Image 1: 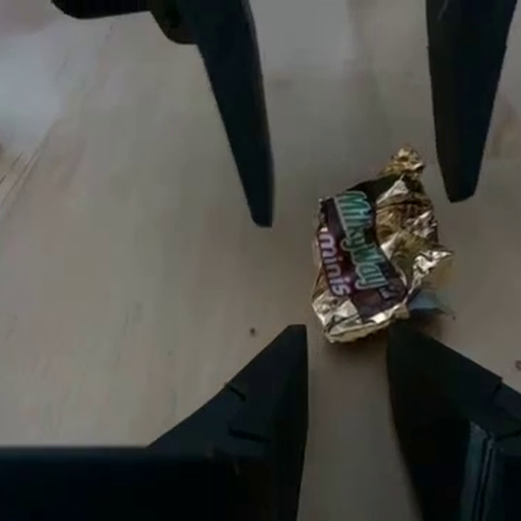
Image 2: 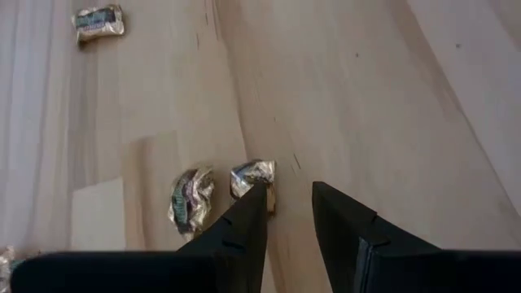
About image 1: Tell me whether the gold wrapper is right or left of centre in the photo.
right
